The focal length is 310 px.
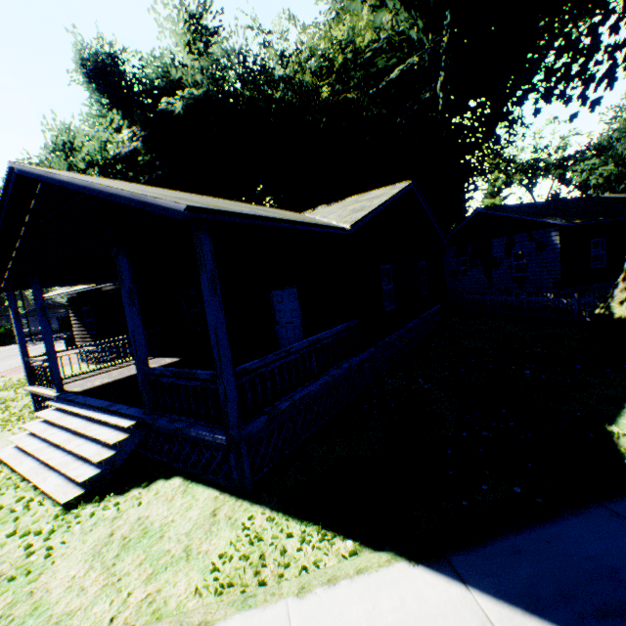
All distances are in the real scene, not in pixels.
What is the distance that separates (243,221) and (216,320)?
1.56m

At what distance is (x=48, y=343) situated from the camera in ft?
29.7

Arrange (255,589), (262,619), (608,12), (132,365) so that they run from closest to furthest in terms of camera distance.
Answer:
(262,619) → (255,589) → (132,365) → (608,12)

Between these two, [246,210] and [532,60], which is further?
[532,60]

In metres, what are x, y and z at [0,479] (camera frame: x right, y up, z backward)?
(-6.65, -3.55, -6.66)

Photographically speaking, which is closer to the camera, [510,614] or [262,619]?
[510,614]

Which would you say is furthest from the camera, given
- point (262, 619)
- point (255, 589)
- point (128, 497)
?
point (128, 497)

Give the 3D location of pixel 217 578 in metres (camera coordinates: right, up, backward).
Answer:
(-1.13, -3.15, -3.71)

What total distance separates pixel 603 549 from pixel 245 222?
19.3 ft

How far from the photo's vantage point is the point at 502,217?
20.1 meters

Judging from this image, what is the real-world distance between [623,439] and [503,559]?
3773 mm

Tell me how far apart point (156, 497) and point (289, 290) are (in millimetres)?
6561

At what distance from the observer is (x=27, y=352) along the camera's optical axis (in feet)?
34.7

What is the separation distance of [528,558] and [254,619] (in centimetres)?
295

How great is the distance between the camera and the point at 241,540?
4.24 meters

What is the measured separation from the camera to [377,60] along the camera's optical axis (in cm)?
1448

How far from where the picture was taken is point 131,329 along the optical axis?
6.25 metres

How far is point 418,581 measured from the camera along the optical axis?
10.8ft

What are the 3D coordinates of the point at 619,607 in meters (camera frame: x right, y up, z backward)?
(2.75, -2.65, -2.81)

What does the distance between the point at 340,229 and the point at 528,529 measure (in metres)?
6.03

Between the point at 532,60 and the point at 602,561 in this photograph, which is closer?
the point at 602,561

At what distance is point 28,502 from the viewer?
5.78 meters

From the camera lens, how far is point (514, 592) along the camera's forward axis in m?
3.06
